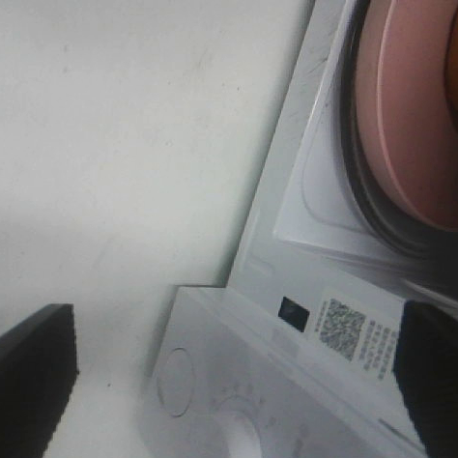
With 0.04m more along my pointing direction, would I still be short of the control knob at [242, 441]? True or false? Answer: True.
With 0.3m more along my pointing direction, would I still be short of the plate at [412, 117]? True or false? Answer: False.
lateral/vertical alignment correction for the control knob at [242, 441]
In m, please. Just the number. Use signs: + is right and down. Answer: [+0.004, +0.098]
The plate at [412, 117] sits on which side of the fingers, left or right? Answer: right
